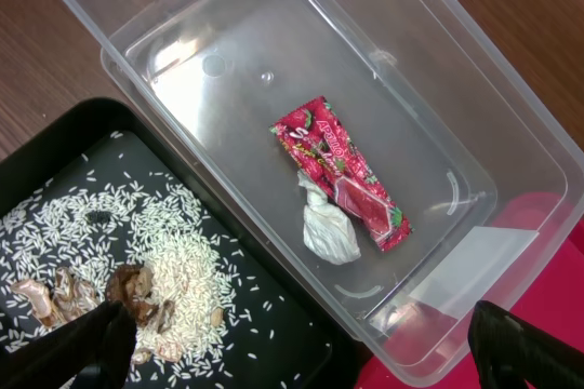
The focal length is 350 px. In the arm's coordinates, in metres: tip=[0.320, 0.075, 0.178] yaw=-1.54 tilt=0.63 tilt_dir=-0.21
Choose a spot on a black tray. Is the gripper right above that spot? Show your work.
Black tray: pixel (309, 350)
Going straight down, the gripper lands at: (259, 272)
Error right in the image ≈ 0.042 m
Error up in the image ≈ -0.061 m
Image right, in the arm's axes = (cos(yaw), sin(yaw)) = (cos(-1.54), sin(-1.54)) = (0.031, -1.000)
Image up, in the arm's axes = (-sin(yaw), cos(yaw)) = (1.000, 0.031)
Move = error right · image right + error up · image up = 0.042 · (0.031, -1.000) + (-0.061) · (1.000, 0.031) = (-0.060, -0.044) m
New position = tip + move = (0.320, 0.075) + (-0.060, -0.044) = (0.260, 0.031) m
Distance to move = √((-0.060)² + (-0.044)²) = 0.074 m
Lined up (within 0.02 m)? 0.074 ≥ 0.02, so no
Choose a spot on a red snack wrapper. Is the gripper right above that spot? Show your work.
Red snack wrapper: pixel (309, 131)
Going straight down, the gripper lands at: (259, 272)
Error right in the image ≈ 0.035 m
Error up in the image ≈ 0.112 m
Image right, in the arm's axes = (cos(yaw), sin(yaw)) = (cos(-1.54), sin(-1.54)) = (0.031, -1.000)
Image up, in the arm's axes = (-sin(yaw), cos(yaw)) = (1.000, 0.031)
Move = error right · image right + error up · image up = 0.035 · (0.031, -1.000) + 0.112 · (1.000, 0.031) = (0.113, -0.032) m
New position = tip + move = (0.320, 0.075) + (0.113, -0.032) = (0.433, 0.043) m
Distance to move = √(0.113² + (-0.032)²) = 0.117 m
Lined up (within 0.02 m)? 0.117 ≥ 0.02, so no
